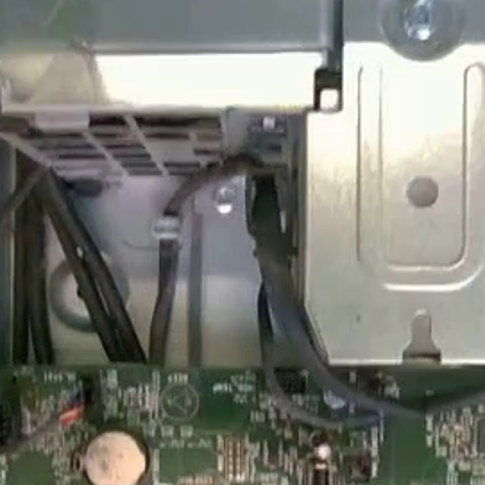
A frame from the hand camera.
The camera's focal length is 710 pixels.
Input: The metal drive cage or the round coin battery, farther from camera?
[1] the metal drive cage
[2] the round coin battery
Output: 2
Input: the round coin battery how wide
[1] 20mm
[2] 5mm
[3] 2mm
[4] 10mm
Output: 1
Input: How long would a straight line from the round coin battery located at (111,457) to the metal drive cage located at (416,213) be?
[1] 78mm
[2] 211mm
[3] 129mm
[4] 48mm
Output: 3
